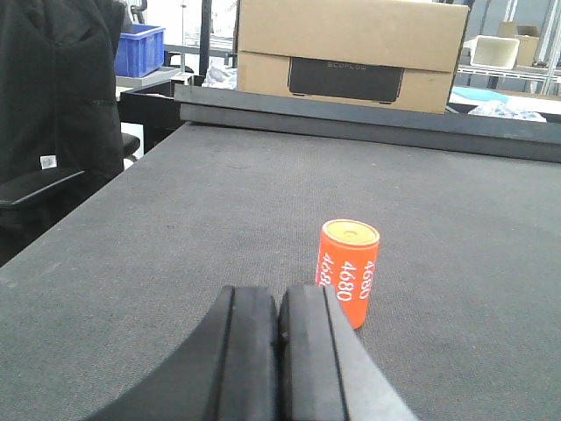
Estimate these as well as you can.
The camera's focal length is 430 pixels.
The distance from the camera to point 466,240 comes out to 53.3 cm.
Of point 13,374 and point 419,296, the one nearer the lens is point 13,374.
From the lens, point 71,85 is about 88.6 cm away.
The distance from the camera to point 451,163 is 83.8 cm.
The z-distance from the camera to point 179,264 is 42.8 cm.
As far as I can tell, point 178,323 is 34.6 cm from the camera.
